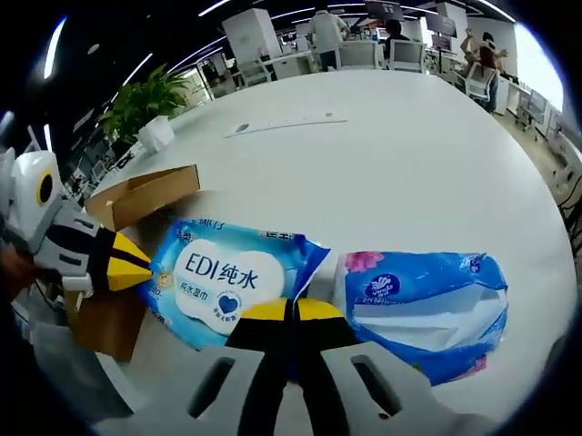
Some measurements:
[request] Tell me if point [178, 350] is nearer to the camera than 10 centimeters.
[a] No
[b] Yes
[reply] [a]
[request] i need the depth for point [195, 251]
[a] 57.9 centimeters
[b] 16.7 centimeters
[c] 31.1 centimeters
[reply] [b]
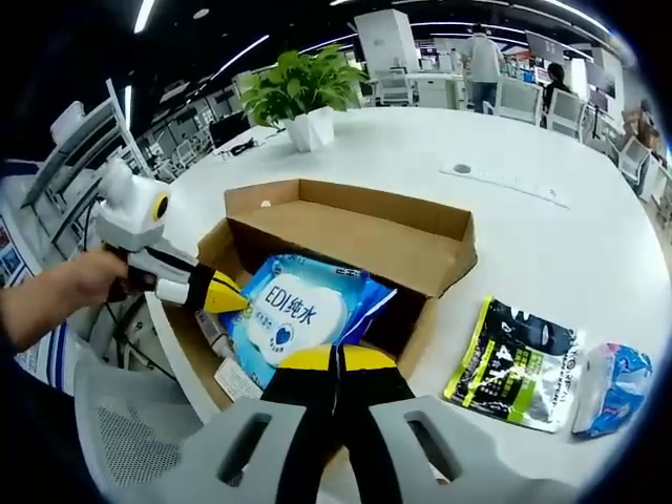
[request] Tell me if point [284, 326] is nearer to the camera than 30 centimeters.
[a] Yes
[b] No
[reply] [a]
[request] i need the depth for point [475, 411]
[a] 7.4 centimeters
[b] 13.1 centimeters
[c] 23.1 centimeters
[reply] [b]
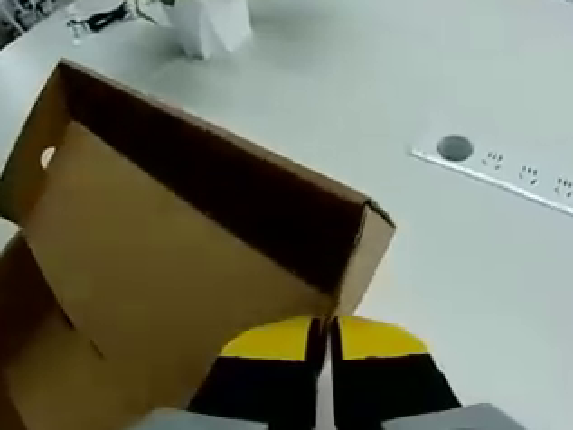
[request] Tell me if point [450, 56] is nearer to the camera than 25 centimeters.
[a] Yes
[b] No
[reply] [b]
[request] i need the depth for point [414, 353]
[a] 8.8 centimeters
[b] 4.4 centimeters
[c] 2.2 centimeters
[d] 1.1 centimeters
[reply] [a]
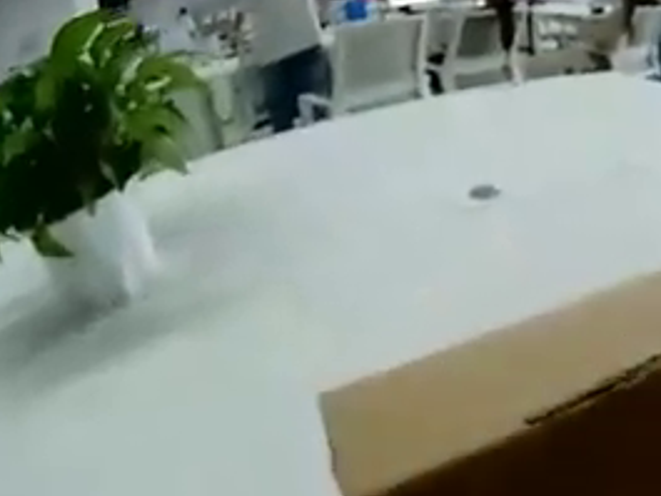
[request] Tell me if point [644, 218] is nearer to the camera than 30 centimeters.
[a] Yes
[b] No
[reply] [b]
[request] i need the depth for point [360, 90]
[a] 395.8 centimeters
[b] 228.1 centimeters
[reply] [b]
